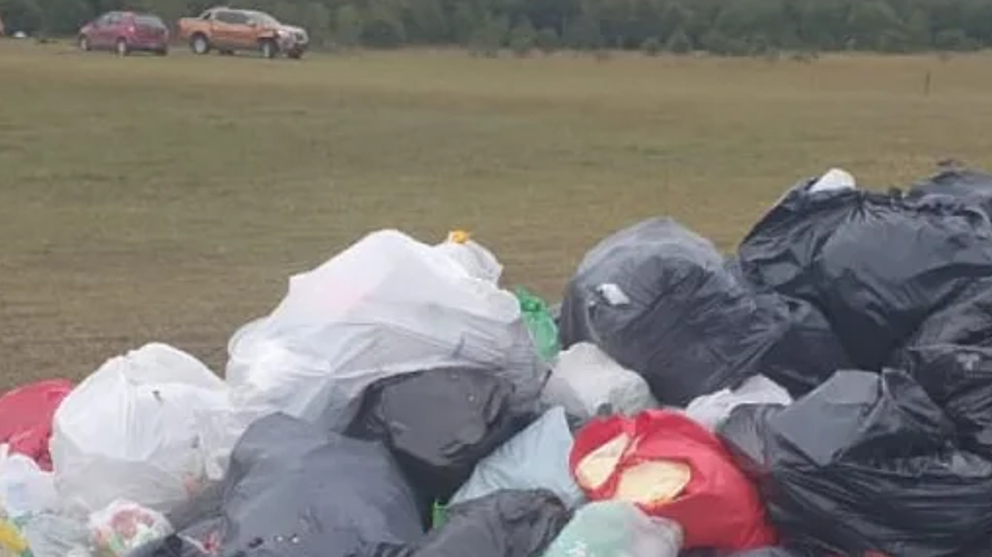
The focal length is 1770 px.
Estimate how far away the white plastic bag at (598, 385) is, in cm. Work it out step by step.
Endpoints: (540, 399), (655, 399)
Actual span ≈ 30.1 cm
Apparent span = 655 - 540 = 115 px
Distance = focal length * actual span / apparent span = 1770 * 30.1 / 115 = 463.3 cm
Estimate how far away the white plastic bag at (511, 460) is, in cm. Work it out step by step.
Endpoints: (449, 502), (581, 501)
Actual span ≈ 31.4 cm
Apparent span = sqrt((581 - 449)^2 + (502 - 501)^2) = 132 px
Distance = focal length * actual span / apparent span = 1770 * 31.4 / 132 = 421.0 cm
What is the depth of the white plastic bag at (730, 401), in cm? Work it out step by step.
Endpoints: (692, 419), (783, 386)
Actual span ≈ 23.4 cm
Apparent span = sqrt((783 - 692)^2 + (419 - 386)^2) = 97 px
Distance = focal length * actual span / apparent span = 1770 * 23.4 / 97 = 427.0 cm
